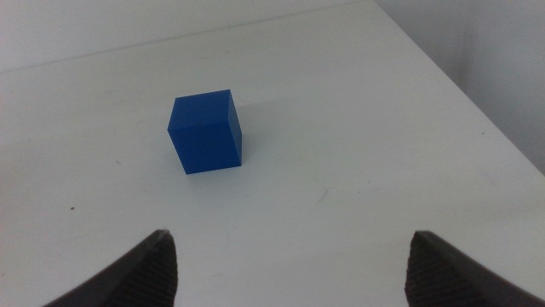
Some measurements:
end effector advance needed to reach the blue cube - 7.9 inches.
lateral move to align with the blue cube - 2.4 inches to the left.
